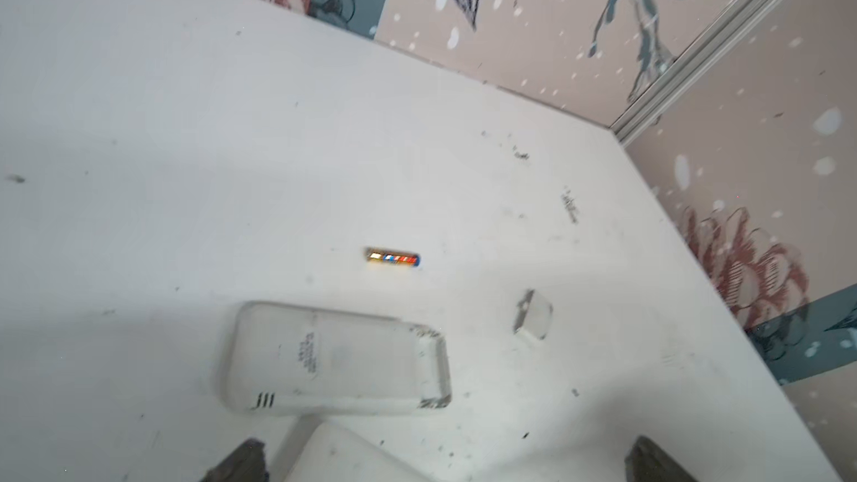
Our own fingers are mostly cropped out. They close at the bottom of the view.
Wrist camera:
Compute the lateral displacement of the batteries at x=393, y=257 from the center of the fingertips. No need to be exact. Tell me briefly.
From here, 4 centimeters to the left.
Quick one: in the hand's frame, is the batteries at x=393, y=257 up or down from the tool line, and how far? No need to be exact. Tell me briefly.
Move 5 centimeters down.
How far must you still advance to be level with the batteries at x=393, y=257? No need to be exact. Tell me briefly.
About 19 centimeters.
